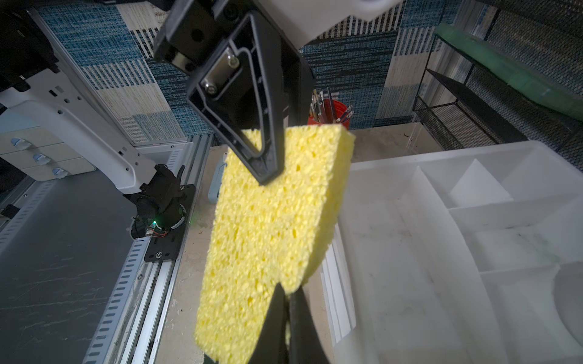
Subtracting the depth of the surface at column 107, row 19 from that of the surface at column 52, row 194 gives 12.1 cm.
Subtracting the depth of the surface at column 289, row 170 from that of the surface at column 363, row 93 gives 55.7 cm.
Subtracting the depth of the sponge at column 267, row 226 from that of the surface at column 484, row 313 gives 5.9 cm.
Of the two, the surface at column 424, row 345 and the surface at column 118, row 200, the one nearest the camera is the surface at column 424, row 345.
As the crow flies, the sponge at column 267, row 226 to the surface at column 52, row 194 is 85.0 cm.
